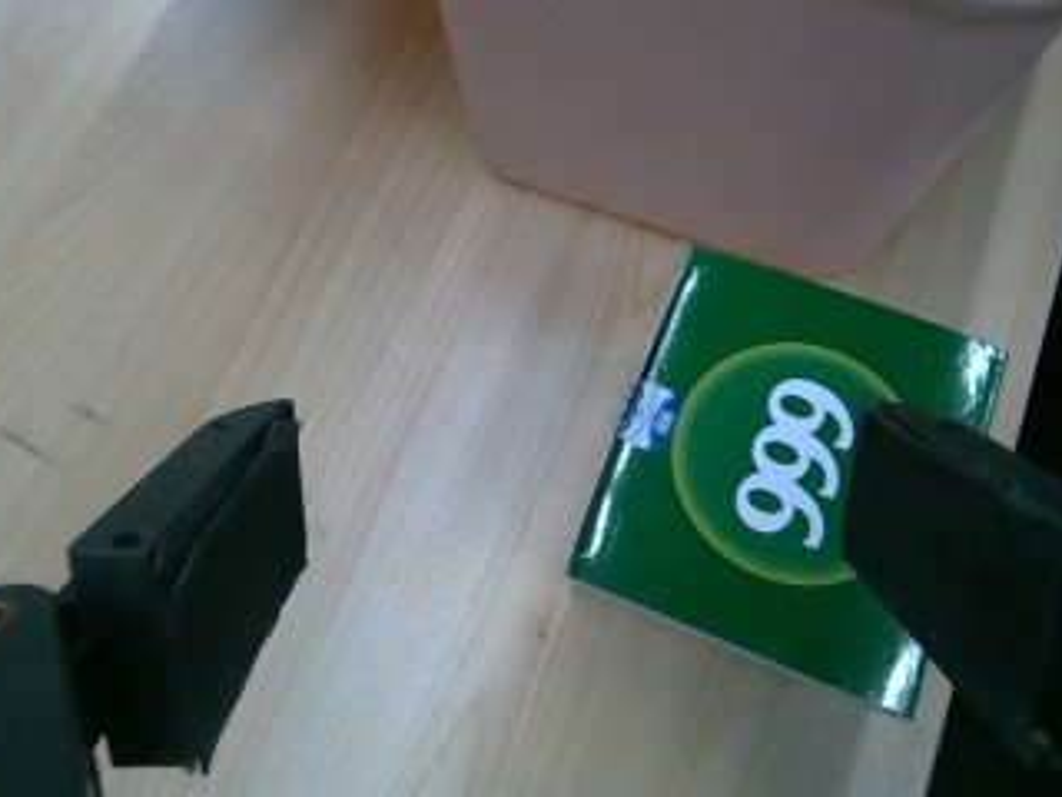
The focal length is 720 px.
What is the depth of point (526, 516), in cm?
23.7
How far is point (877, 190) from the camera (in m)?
0.198
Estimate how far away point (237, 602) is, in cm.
7.8
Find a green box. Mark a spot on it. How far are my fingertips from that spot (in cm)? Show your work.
Where the fingertips would meet: at (559, 446), depth ≈ 11.4 cm
Green box: at (711, 536), depth ≈ 15.6 cm
Forward = object depth - fingertip depth = 15.6 - 11.4 = 4.2 cm
Right of the fingertips ≈ 3.7 cm
Down from the fingertips ≈ 2.2 cm
Distance = sqrt(forward^2 + right^2 + down^2) = sqrt(4.2^2 + 3.7^2 + 2.2^2) = 6.0 cm
